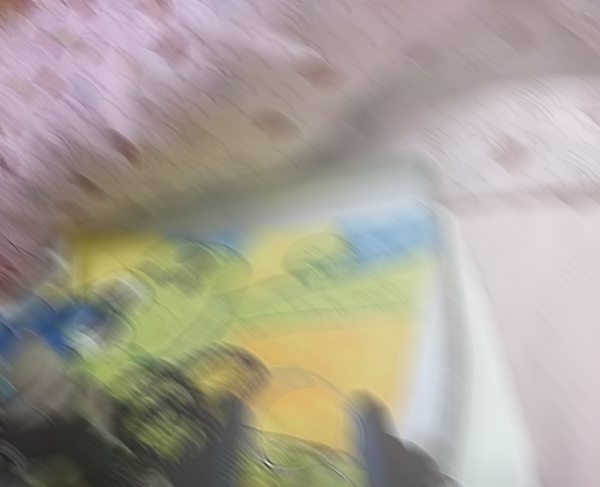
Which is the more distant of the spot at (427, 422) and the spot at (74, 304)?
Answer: The spot at (74, 304)
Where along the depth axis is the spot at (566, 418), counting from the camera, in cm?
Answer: About 13.1 centimeters
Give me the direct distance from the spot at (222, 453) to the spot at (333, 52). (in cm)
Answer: About 20.9 centimeters
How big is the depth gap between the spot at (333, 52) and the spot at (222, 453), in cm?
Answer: About 14.0 centimeters
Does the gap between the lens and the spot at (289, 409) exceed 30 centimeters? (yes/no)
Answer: No
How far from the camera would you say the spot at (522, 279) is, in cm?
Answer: About 20.4 centimeters
